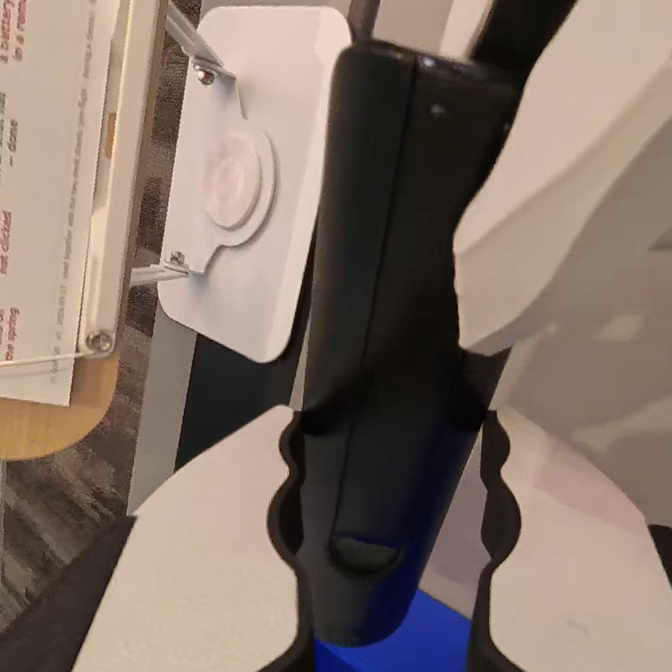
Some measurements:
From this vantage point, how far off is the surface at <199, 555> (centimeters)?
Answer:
8.3 centimeters
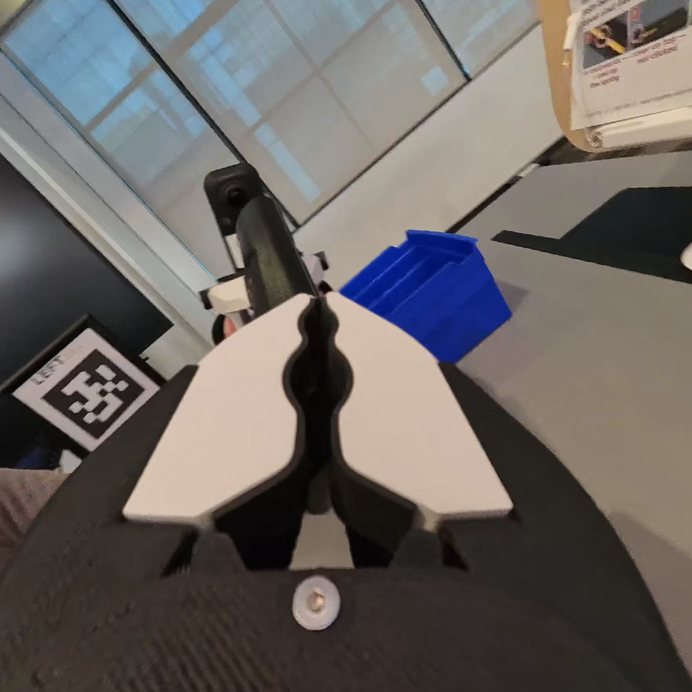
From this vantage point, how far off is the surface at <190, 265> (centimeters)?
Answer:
279.9 centimeters
